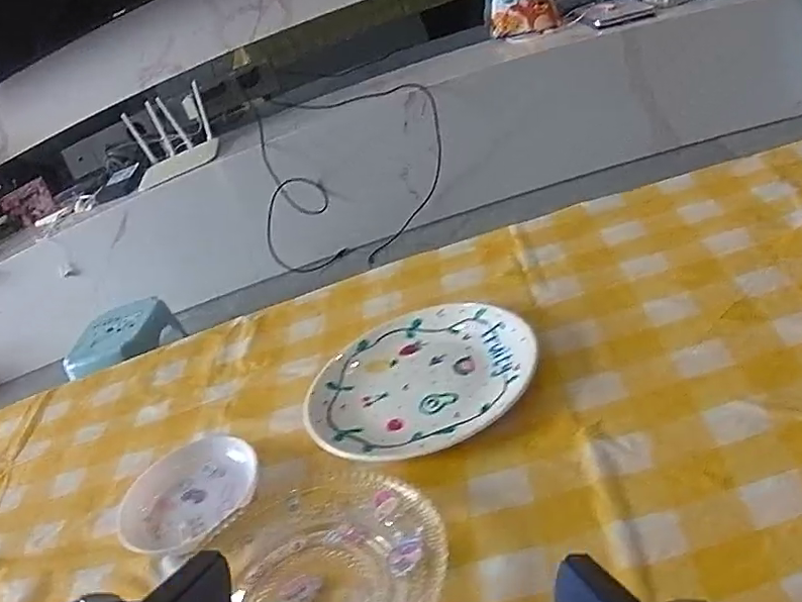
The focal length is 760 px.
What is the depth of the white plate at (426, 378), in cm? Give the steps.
Real size ≈ 14.0 cm
Edges: (307, 428), (534, 337)
Size in the image = √((534 - 307)² + (428 - 337)²) = 245 px
Depth = focal length · real size / size in the image = 760 · 14.0 / 245 = 43.4 cm
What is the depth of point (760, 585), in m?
0.266
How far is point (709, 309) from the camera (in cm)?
41.1
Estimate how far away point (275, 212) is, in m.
1.531
